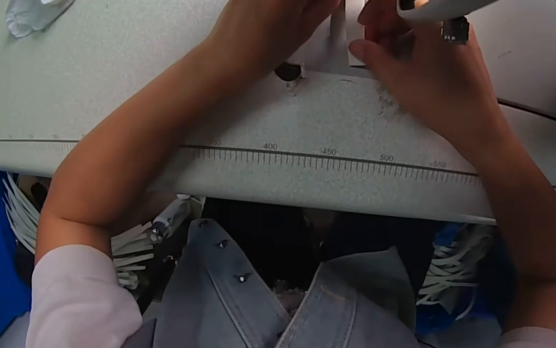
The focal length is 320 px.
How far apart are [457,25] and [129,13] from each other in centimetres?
27.4

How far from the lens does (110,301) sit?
0.711 ft

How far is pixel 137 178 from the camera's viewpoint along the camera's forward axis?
9.49 inches

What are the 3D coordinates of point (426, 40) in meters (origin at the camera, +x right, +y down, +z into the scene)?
(0.087, -0.084, 0.170)

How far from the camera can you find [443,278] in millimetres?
777

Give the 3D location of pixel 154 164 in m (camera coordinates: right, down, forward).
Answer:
(-0.101, -0.008, 0.249)

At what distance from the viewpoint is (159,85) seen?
224 millimetres

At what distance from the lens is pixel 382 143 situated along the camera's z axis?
10.27 inches

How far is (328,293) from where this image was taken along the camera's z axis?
0.265 m

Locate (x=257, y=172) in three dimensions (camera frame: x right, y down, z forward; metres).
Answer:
(-0.018, -0.002, 0.285)

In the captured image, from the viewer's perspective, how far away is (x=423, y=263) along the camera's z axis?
44.8cm

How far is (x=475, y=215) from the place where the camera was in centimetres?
26.9

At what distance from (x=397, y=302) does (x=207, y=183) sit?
1.049 feet

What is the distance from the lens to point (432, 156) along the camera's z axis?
257 millimetres
